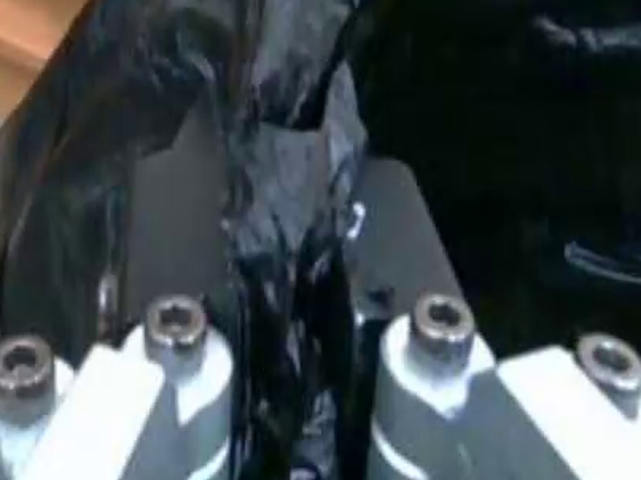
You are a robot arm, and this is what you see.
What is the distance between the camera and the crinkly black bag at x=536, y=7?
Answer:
~0.233 m
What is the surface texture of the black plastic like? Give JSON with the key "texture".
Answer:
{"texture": "shiny and wrinkled"}
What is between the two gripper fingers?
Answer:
A gathered piece of black plastic is between the two gripper fingers.
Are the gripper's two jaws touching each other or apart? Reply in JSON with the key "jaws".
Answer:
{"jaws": "apart"}
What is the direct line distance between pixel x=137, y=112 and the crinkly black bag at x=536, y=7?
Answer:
~0.152 m
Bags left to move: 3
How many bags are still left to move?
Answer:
3 bags
